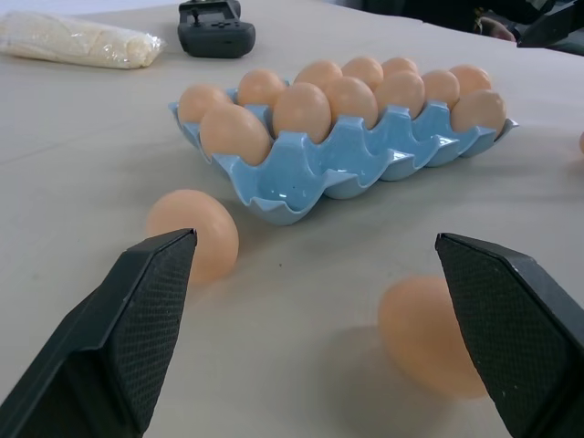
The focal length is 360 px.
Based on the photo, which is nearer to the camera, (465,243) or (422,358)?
(465,243)

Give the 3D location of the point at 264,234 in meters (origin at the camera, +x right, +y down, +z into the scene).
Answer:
(-0.015, 0.007, 0.204)

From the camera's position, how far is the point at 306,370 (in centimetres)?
13.9

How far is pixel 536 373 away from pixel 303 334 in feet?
0.33

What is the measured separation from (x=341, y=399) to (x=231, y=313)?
5.8cm

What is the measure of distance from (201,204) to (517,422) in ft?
0.45

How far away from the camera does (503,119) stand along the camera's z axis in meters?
0.26

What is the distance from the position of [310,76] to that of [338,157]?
3.01 inches

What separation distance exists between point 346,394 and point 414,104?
208 millimetres

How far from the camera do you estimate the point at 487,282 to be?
0.08 meters

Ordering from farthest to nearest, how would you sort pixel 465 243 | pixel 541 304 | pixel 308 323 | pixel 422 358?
pixel 308 323 > pixel 422 358 > pixel 465 243 > pixel 541 304

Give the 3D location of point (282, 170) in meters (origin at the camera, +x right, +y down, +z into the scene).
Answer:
(-0.005, -0.030, 0.208)

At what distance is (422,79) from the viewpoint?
275mm

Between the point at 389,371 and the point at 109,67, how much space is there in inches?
17.13

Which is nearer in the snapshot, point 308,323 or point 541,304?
point 541,304

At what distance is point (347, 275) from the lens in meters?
0.18

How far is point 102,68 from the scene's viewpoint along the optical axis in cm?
40.9

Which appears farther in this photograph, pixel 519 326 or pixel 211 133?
pixel 211 133

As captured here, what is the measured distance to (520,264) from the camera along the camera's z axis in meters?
0.07

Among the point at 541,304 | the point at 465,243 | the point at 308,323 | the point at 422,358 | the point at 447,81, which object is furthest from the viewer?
the point at 447,81

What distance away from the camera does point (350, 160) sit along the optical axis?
22.6cm

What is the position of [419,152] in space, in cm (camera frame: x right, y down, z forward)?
(8.8, -4.7, 24.3)

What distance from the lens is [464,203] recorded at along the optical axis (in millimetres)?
243
